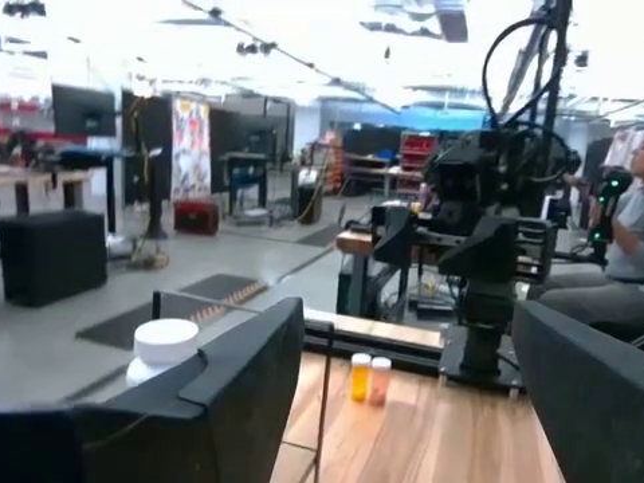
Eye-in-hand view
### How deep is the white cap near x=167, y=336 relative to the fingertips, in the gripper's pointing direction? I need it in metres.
0.224 metres

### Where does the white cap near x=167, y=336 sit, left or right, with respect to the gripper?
Left

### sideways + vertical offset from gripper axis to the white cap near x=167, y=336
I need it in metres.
0.191 metres to the left and 0.145 metres down

